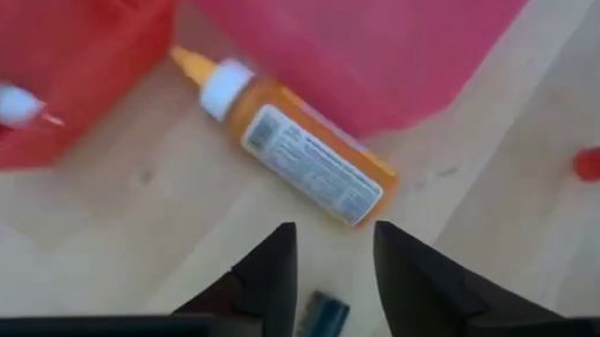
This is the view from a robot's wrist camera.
| estimated 3D distance, the tiny dark-capped bottle at (318, 329) to the smooth orange squeeze bottle at (302, 153) | 7.7 centimeters. |
| measured depth of the tiny dark-capped bottle at (318, 329) | 16.6 centimeters. |
| camera-to-smooth orange squeeze bottle at (302, 153) distance | 16.7 centimeters. |
| depth at the spot at pixel (469, 174) | 21.0 centimeters. |
